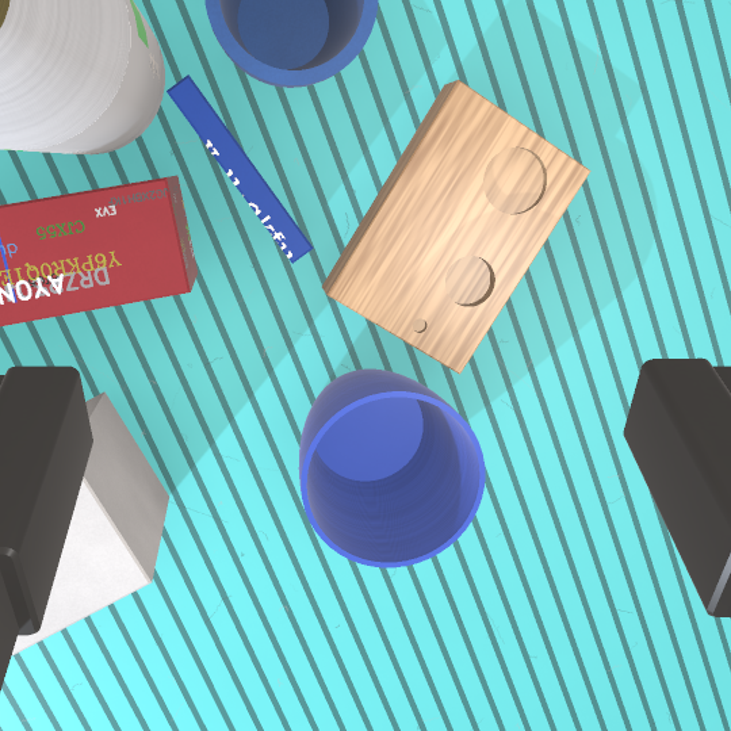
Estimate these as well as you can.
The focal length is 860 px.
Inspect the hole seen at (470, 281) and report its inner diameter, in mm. ~19mm.
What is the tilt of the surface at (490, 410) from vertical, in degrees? ~90°.
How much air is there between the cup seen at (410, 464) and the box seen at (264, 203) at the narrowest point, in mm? ~48mm.
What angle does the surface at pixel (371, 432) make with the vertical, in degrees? ~90°.
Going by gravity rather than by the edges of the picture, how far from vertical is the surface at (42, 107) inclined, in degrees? ~24°.
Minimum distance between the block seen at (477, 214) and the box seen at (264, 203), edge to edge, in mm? ~17mm.
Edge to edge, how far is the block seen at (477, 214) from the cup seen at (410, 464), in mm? ~11mm.
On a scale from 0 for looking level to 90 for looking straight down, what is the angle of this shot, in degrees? ~74°.
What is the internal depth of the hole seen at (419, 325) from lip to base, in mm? ~3mm.
